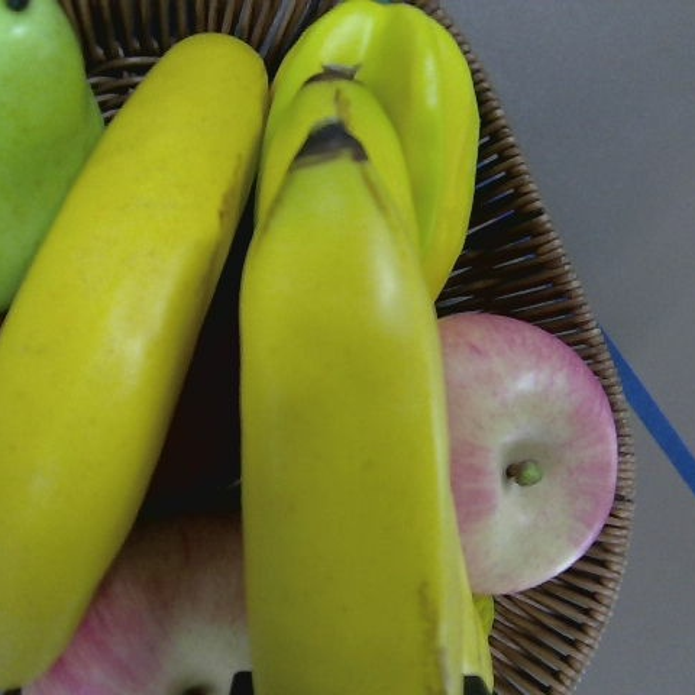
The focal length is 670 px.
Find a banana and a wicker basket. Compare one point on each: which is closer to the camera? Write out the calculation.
Banana: at (64, 427), depth ≈ 12.5 cm
Wicker basket: at (511, 271), depth ≈ 23.5 cm
Comparison: 12.5 < 23.5
Closer: banana
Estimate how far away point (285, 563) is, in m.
0.107
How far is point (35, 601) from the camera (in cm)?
12.8
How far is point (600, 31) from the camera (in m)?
0.269
